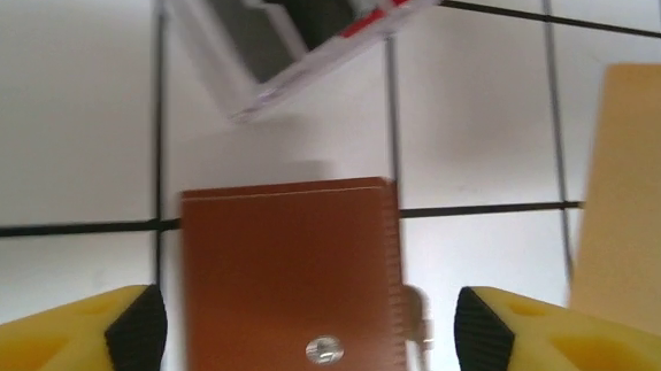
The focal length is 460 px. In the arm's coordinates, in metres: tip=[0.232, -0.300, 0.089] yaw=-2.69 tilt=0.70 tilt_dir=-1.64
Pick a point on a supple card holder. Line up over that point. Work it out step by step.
Supple card holder: at (294, 279)
Going straight down, the gripper lands at: (242, 270)
Gap right in the picture ≈ 0.015 m
Gap up in the picture ≈ -0.003 m
Picture right, in the arm's axes = (cos(yaw), sin(yaw)) = (cos(-2.69), sin(-2.69)) = (-0.900, -0.436)
Picture up, in the arm's axes = (-sin(yaw), cos(yaw)) = (0.436, -0.900)
Move = gap right · picture right + gap up · picture up = 0.015 · (-0.900, -0.436) + (-0.003) · (0.436, -0.900) = (-0.015, -0.004) m
New position = tip + move = (0.232, -0.300) + (-0.015, -0.004) = (0.217, -0.304) m
Length of the move = √((-0.015)² + (-0.004)²) = 0.016 m
Lined up already (within 0.02 m)? 0.016 < 0.02, so yes
